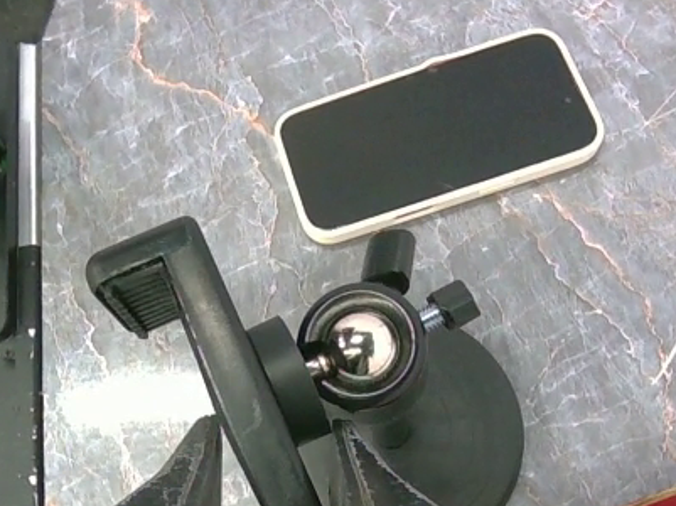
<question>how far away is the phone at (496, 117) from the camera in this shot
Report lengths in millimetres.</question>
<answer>321 mm</answer>
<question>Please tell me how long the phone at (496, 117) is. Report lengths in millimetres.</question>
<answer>151 mm</answer>
